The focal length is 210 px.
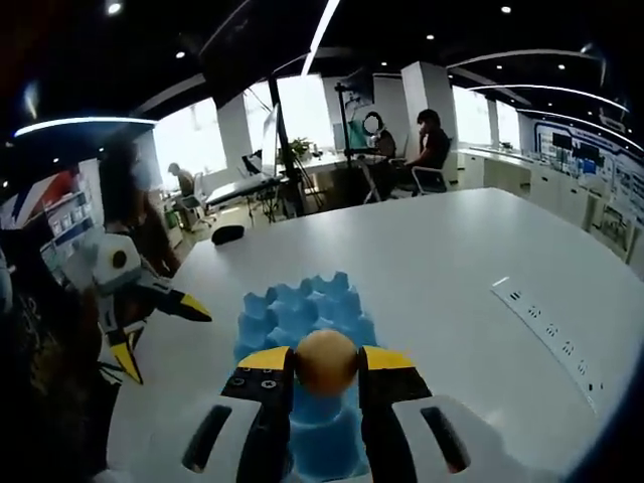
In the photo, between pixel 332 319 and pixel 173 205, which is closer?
pixel 332 319

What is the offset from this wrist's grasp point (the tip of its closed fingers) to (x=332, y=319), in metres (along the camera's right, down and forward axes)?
(-0.004, 0.019, 0.088)

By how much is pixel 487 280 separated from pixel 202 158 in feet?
16.424

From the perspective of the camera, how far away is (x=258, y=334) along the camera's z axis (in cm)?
21.5

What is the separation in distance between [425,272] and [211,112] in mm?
5037

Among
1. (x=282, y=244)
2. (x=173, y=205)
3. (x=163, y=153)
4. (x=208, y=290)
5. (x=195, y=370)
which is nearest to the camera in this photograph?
(x=195, y=370)

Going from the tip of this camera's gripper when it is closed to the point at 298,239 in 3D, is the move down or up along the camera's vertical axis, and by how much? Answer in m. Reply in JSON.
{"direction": "up", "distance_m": 0.076}

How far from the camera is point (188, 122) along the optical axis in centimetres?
333.0

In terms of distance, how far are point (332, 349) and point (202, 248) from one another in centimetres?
56.3

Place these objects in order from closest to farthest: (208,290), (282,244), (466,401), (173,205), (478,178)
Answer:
(466,401)
(208,290)
(282,244)
(478,178)
(173,205)

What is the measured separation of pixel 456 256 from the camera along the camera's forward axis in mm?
327

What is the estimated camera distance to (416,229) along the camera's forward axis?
435 mm

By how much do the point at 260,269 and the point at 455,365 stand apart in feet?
1.159

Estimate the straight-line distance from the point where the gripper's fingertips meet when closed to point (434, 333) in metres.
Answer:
0.144

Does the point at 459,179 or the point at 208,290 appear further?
the point at 459,179

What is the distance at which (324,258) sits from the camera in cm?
39.2

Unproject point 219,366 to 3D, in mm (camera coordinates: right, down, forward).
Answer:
(-126, 140, 202)

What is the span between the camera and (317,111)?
12.094 feet

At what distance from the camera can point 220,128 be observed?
3.612 meters

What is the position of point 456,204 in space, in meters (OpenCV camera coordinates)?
(0.395, -0.134, 0.544)

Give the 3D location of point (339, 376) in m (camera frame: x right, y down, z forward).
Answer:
(0.008, 0.068, 0.098)

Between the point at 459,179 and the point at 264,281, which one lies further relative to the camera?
the point at 459,179

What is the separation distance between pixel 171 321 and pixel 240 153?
4.522 meters

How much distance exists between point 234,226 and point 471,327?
57.5cm

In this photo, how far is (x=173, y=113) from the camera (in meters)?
3.098

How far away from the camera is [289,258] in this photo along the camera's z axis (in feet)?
1.352

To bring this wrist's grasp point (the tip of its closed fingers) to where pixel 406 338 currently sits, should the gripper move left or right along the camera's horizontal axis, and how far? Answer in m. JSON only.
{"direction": "right", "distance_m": 0.079}
